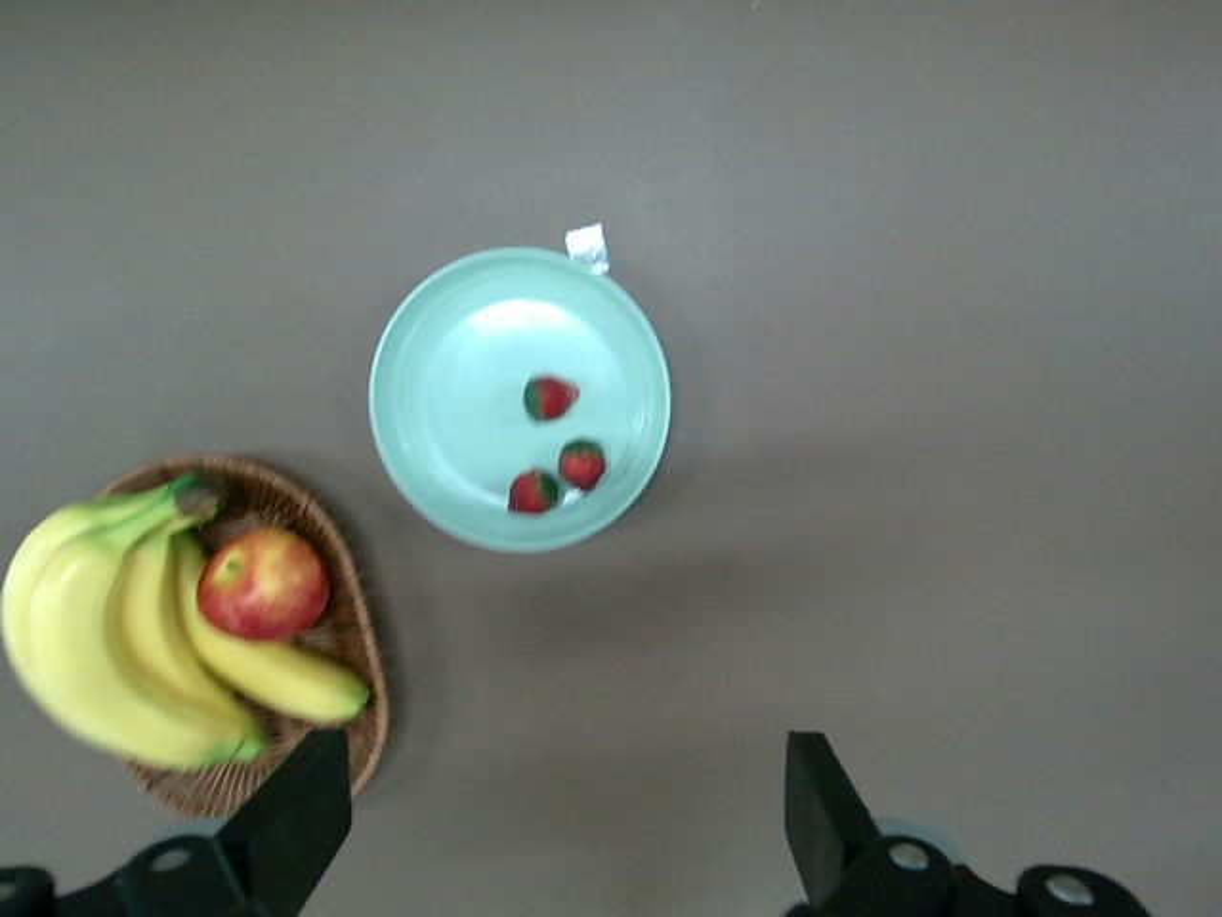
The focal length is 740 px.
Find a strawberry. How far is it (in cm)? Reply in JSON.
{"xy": [583, 463], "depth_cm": 49.2}
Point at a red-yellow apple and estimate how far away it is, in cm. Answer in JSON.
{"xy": [264, 587], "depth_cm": 45.9}
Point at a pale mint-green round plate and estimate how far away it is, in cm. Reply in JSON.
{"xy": [503, 316], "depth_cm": 49.7}
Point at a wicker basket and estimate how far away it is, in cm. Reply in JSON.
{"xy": [260, 495], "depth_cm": 50.7}
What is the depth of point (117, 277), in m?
0.501
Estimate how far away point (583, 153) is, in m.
0.483
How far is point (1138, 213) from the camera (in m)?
0.484
